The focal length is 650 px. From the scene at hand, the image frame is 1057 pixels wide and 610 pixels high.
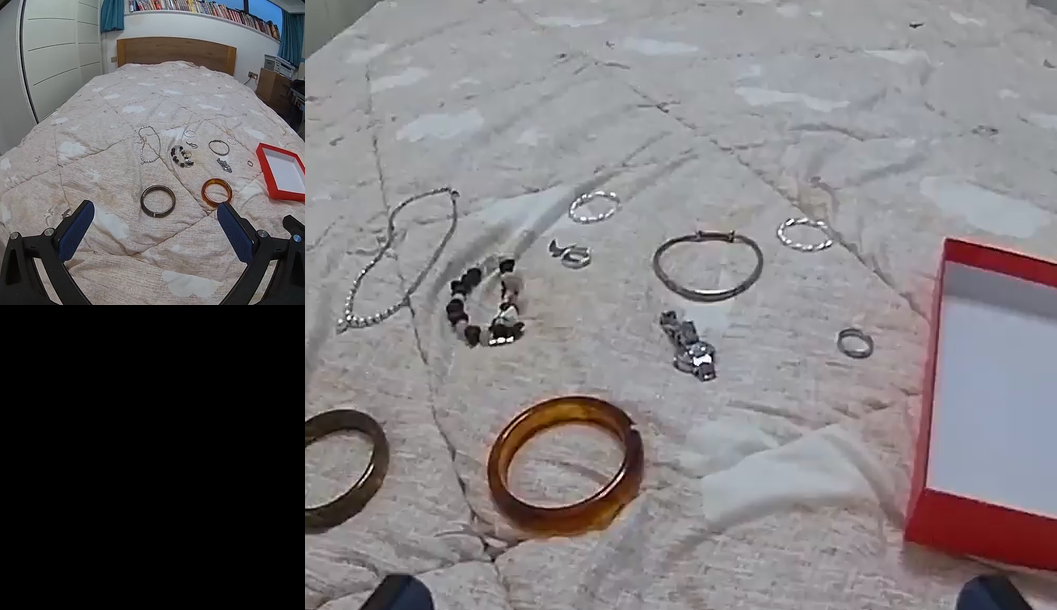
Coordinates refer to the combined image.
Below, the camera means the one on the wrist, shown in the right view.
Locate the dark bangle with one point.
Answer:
[328,470]

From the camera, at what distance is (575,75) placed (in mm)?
756

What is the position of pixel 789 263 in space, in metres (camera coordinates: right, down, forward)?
(0.069, -0.028, 0.415)

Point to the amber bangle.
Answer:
(567, 465)

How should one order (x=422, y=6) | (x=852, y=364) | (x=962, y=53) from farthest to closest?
1. (x=422, y=6)
2. (x=962, y=53)
3. (x=852, y=364)

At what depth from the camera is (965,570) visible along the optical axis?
237 mm

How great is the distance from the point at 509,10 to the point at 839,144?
81.9cm

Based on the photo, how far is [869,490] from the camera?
0.275 m

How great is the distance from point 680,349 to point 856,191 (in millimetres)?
230

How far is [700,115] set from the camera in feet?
2.074

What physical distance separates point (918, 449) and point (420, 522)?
0.229 m

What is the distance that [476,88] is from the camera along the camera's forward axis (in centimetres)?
74.0

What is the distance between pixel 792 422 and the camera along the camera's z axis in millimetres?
312

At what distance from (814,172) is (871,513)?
32.7 centimetres

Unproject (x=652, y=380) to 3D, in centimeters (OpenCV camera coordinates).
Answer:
(-1.5, 3.9, 33.6)

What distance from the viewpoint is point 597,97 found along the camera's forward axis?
68.0cm

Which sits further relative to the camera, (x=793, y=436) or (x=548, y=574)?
(x=793, y=436)

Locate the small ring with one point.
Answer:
(854, 344)

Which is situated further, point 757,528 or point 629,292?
point 629,292

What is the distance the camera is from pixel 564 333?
36.6 centimetres
